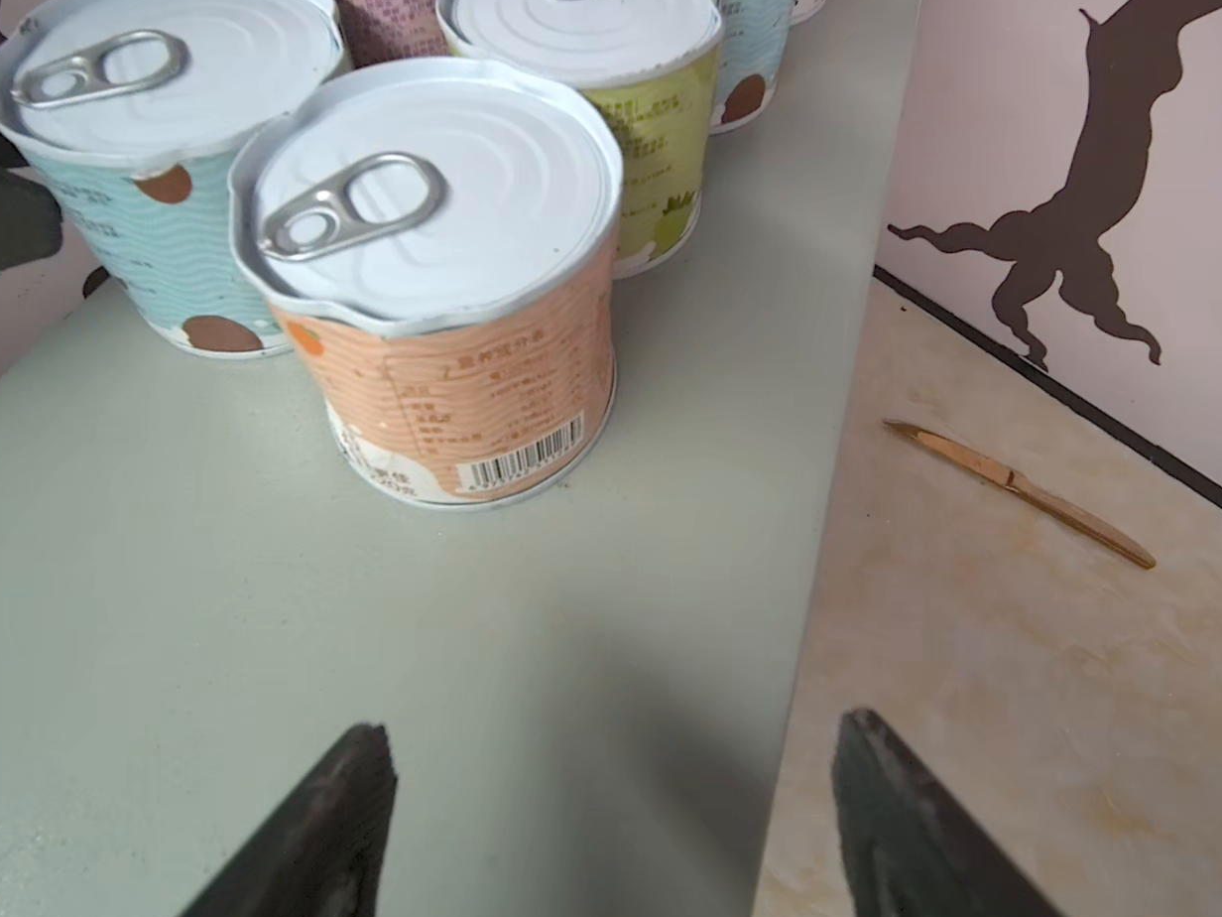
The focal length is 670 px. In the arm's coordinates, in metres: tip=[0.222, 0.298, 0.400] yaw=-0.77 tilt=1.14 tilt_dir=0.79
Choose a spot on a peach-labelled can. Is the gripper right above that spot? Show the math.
Peach-labelled can: pixel (428, 194)
Spot straight below the gripper: (598, 793)
Error right in the image ≈ -0.033 m
Error up in the image ≈ 0.083 m
Image right, in the arm's axes = (cos(yaw), sin(yaw)) = (cos(-0.77), sin(-0.77)) = (0.718, -0.696)
Image up, in the arm's axes = (-sin(yaw), cos(yaw)) = (0.696, 0.718)
Move = error right × image right + error up × image up = -0.033 × (0.718, -0.696) + 0.083 × (0.696, 0.718) = (0.034, 0.083) m
New position = tip + move = (0.222, 0.298) + (0.034, 0.083) = (0.256, 0.381) m
Distance to move = √(0.034² + 0.083²) = 0.090 m
Lined up (within 0.02 m)? 0.090 ≥ 0.02, so no
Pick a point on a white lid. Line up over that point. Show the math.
White lid: pixel (521, 148)
Spot straight below the gripper: (598, 793)
Error right in the image ≈ -0.016 m
Error up in the image ≈ 0.097 m
Image right, in the arm's axes = (cos(yaw), sin(yaw)) = (cos(-0.77), sin(-0.77)) = (0.718, -0.696)
Image up, in the arm's axes = (-sin(yaw), cos(yaw)) = (0.696, 0.718)
Move = error right × image right + error up × image up = -0.016 × (0.718, -0.696) + 0.097 × (0.696, 0.718) = (0.056, 0.081) m
New position = tip + move = (0.222, 0.298) + (0.056, 0.081) = (0.278, 0.379) m
Distance to move = √(0.056² + 0.081²) = 0.098 m
Already lined up (within 0.02 m)? 0.098 ≥ 0.02, so no
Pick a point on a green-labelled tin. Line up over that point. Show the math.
Green-labelled tin: pixel (587, 4)
Spot straight below the gripper: (598, 793)
Error right in the image ≈ -0.004 m
Error up in the image ≈ 0.155 m
Image right, in the arm's axes = (cos(yaw), sin(yaw)) = (cos(-0.77), sin(-0.77)) = (0.718, -0.696)
Image up, in the arm's axes = (-sin(yaw), cos(yaw)) = (0.696, 0.718)
Move = error right × image right + error up × image up = -0.004 × (0.718, -0.696) + 0.155 × (0.696, 0.718) = (0.105, 0.114) m
New position = tip + move = (0.222, 0.298) + (0.105, 0.114) = (0.327, 0.412) m
Distance to move = √(0.105² + 0.114²) = 0.155 m
Already lined up (within 0.02 m)? 0.155 ≥ 0.02, so no
